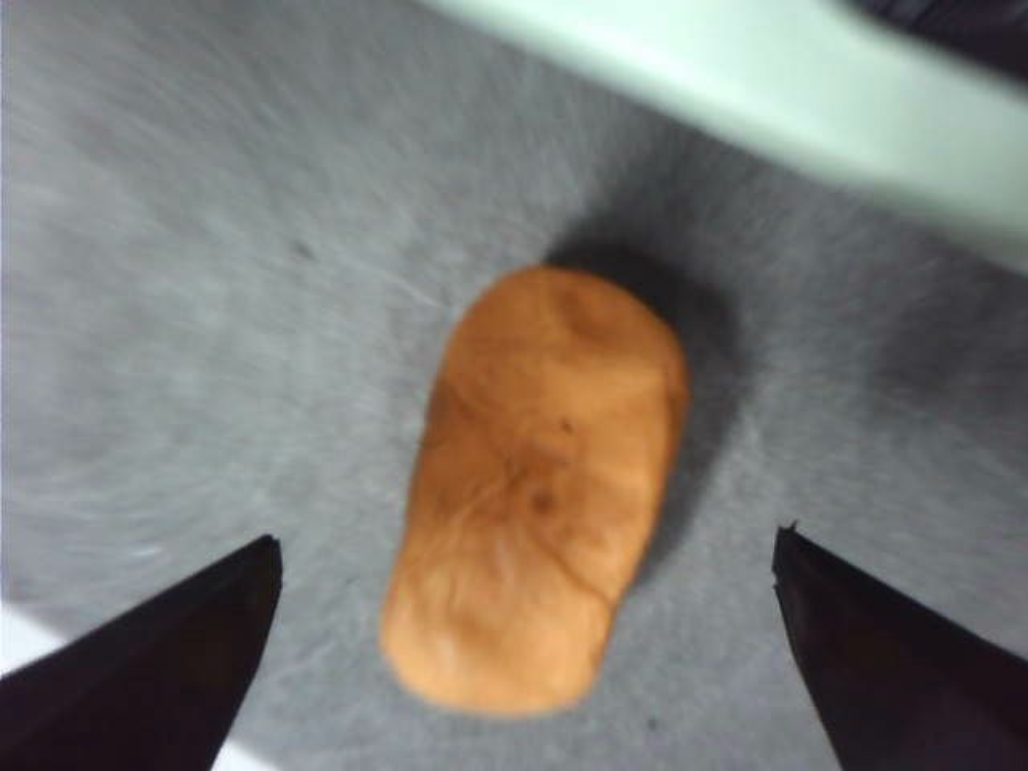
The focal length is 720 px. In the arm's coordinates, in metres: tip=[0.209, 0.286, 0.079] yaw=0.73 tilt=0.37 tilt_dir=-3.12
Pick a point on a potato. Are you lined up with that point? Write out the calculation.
Potato: at (535, 487)
Going straight down, the gripper lands at: (541, 545)
Gap right in the picture ≈ -0.001 m
Gap up in the picture ≈ 0.009 m
Picture right, in the arm's axes = (cos(yaw), sin(yaw)) = (cos(0.73), sin(0.73)) = (0.745, 0.667)
Picture up, in the arm's axes = (-sin(yaw), cos(yaw)) = (-0.667, 0.745)
Move = gap right · picture right + gap up · picture up = -0.001 · (0.745, 0.667) + 0.009 · (-0.667, 0.745) = (-0.007, 0.006) m
Goal = tip + move = (0.209, 0.286) + (-0.007, 0.006) = (0.202, 0.292) m
Length of the move = √((-0.007)² + 0.006²) = 0.009 m
Lined up (within 0.02 m)? 0.009 < 0.02, so yes
